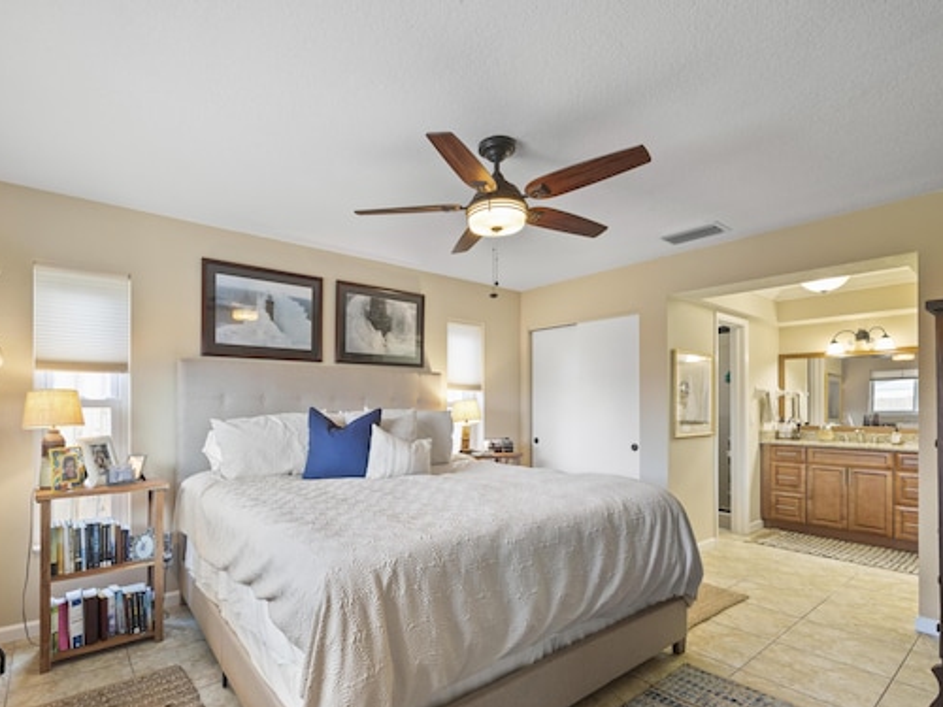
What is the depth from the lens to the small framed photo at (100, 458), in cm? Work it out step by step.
Edge pixels: (98, 436), (98, 486)
Physical span parallel to the image plane: about 27.5 cm
Span in pixels = 486 - 436 = 50 px
Focal length: about 490 px
Depth = focal length * physical span / span in pixels = 490 * 27.5 / 50 = 269.5 cm
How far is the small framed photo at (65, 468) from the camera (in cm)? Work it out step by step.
Edge pixels: (65, 446), (65, 489)
Physical span parallel to the image plane: about 22.9 cm
Span in pixels = 489 - 446 = 43 px
Depth = focal length * physical span / span in pixels = 490 * 22.9 / 43 = 261.0 cm
